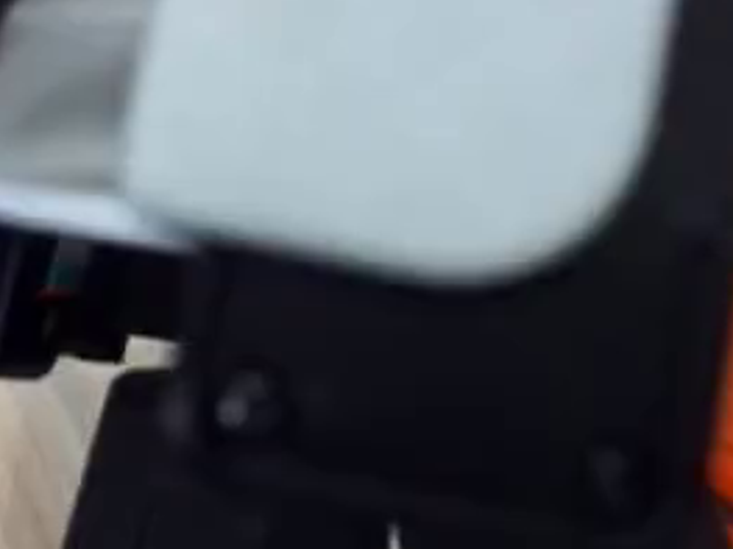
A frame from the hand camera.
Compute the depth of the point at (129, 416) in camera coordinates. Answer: Around 11.6 cm.
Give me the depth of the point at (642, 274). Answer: Around 6.6 cm.
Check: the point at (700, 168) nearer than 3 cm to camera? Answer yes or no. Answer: No.
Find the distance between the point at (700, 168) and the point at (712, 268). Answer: Around 0.7 cm.
